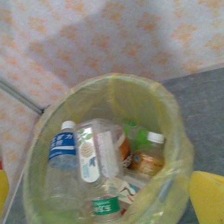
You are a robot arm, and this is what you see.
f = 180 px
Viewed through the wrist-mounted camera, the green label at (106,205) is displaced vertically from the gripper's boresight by one hundred fifty-eight millimetres down.
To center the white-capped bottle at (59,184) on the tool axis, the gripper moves sixty millimetres to the left and one hundred fifty-two millimetres down.
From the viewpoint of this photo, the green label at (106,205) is two hundred fifty-four millimetres away.
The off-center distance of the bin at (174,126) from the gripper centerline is ninety millimetres to the right.
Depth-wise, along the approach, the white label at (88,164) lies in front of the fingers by one hundred thirty-three millimetres.
